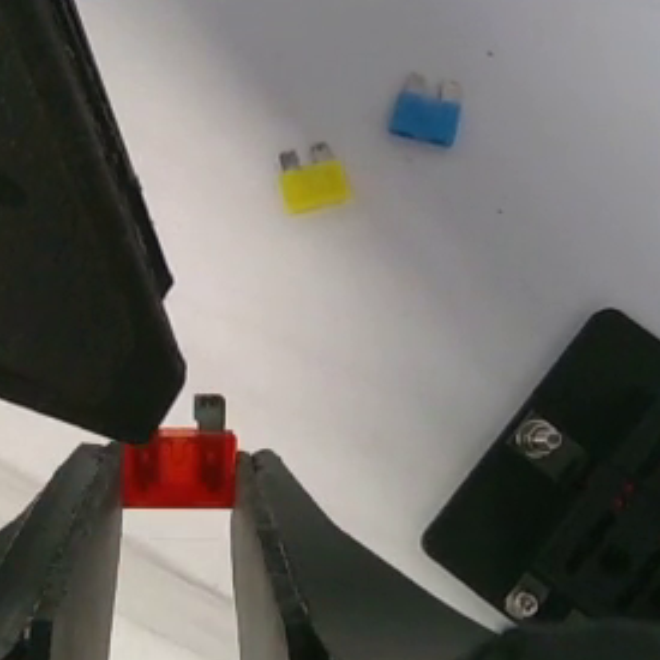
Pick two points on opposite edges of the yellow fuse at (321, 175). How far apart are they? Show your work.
True size ~ 1.8 cm
Edges: (283, 184), (344, 171)
Size in pixels = sqrt((344 - 283)**2 + (184 - 171)**2) = 62 px
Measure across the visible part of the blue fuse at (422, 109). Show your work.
True size ~ 1.8 cm
Edges: (395, 104), (458, 116)
Size in pixels = sqrt((458 - 395)**2 + (116 - 104)**2) = 64 px
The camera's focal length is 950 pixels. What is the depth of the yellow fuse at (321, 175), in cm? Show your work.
Distance from the camera = focal length * true size / size in pixels = 950 * 1.8 / 62 = 27.6 cm
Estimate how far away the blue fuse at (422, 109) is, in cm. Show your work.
Distance from the camera = focal length * true size / size in pixels = 950 * 1.8 / 64 = 26.7 cm
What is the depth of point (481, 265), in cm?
26.6
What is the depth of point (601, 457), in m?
0.248
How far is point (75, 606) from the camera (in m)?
0.083
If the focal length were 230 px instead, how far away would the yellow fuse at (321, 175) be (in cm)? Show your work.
Distance from the camera = focal length * true size / size in pixels = 230 * 1.8 / 62 = 6.7 cm
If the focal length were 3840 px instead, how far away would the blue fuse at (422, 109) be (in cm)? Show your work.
Distance from the camera = focal length * true size / size in pixels = 3840 * 1.8 / 64 = 108.0 cm
